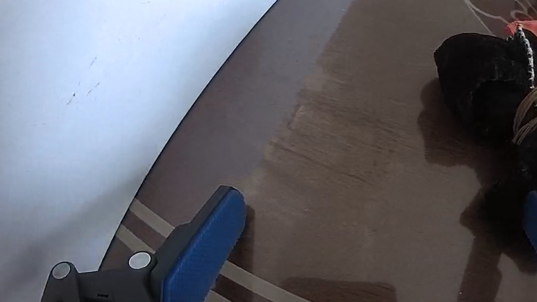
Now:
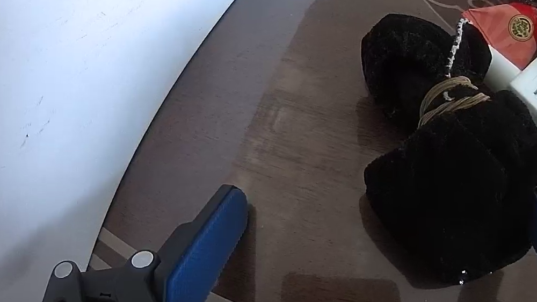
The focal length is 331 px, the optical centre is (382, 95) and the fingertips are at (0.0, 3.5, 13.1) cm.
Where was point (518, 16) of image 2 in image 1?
out of view
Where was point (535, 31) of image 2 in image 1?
out of view
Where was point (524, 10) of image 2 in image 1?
out of view
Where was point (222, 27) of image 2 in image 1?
[273, 13]
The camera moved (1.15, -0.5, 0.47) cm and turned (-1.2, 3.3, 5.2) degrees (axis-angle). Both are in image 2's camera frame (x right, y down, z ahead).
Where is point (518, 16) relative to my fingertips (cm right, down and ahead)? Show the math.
In image 1: out of view, so can't triangulate
Depth by eye: about 14.5 cm
Right of the camera: about 6.5 cm
Down from the camera: about -3.8 cm
Offset = (right, down, depth) - fingertips = (6.5, -3.8, 14.5) - (0.0, 3.5, 13.1) = (6.5, -7.3, 1.4) cm
Between the fingers? no
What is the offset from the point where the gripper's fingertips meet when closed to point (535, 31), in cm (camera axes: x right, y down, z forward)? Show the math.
In image 1: out of view, so can't triangulate
Depth by eye: about 14.4 cm
Right of the camera: about 7.3 cm
Down from the camera: about -3.1 cm
Offset = (right, down, depth) - fingertips = (7.3, -3.1, 14.4) - (0.0, 3.5, 13.1) = (7.3, -6.6, 1.3) cm
Between the fingers? no
